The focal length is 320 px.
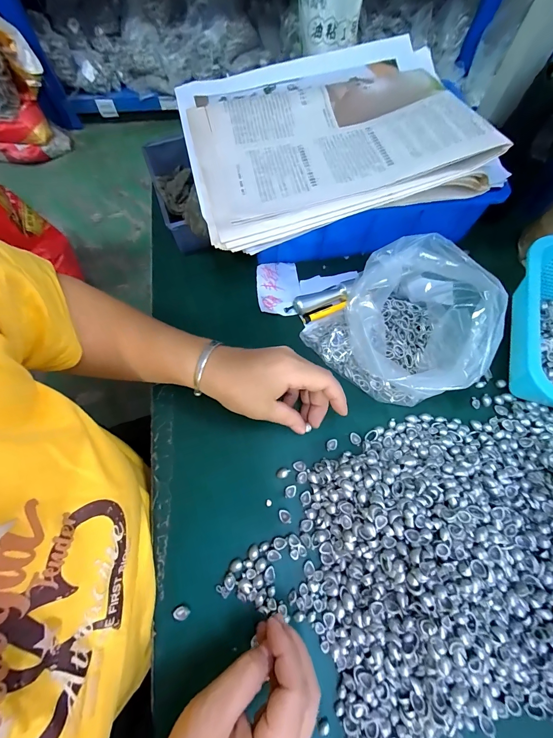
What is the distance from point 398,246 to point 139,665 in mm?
446

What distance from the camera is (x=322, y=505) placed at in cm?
30.2

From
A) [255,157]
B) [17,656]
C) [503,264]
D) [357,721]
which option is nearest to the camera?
[17,656]

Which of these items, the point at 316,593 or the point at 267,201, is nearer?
the point at 316,593

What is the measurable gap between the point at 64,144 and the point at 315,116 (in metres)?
1.790

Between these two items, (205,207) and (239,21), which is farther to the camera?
(239,21)

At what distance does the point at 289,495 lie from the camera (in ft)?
1.002

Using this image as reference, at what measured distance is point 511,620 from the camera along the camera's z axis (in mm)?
264

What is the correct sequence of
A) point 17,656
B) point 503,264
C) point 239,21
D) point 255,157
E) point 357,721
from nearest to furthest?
point 17,656 < point 357,721 < point 255,157 < point 503,264 < point 239,21

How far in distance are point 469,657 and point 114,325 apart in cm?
39.4

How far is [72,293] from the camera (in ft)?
0.931

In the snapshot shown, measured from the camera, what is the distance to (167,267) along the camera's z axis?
1.489ft

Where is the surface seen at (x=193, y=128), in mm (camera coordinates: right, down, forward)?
(-92, -267, 352)

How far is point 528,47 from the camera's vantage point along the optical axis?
318 mm

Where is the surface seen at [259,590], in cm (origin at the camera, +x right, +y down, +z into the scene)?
(-1.5, 19.4, 27.8)

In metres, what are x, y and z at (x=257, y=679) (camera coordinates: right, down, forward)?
(-0.013, 0.200, 0.206)

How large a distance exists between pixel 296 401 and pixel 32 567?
22.9 centimetres

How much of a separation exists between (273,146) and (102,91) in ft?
5.794

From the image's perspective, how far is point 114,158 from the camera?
1432mm

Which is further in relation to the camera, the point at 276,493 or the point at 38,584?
the point at 276,493

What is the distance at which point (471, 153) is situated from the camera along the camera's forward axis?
0.282 meters

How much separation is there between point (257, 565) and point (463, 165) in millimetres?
407

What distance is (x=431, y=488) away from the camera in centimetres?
28.0
